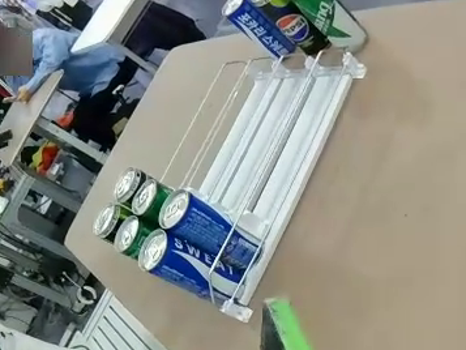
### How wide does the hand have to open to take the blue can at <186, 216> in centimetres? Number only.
4.8

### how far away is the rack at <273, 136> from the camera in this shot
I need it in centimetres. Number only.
69.2

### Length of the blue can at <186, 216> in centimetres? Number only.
13.4

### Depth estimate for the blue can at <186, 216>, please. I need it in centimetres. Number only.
53.2

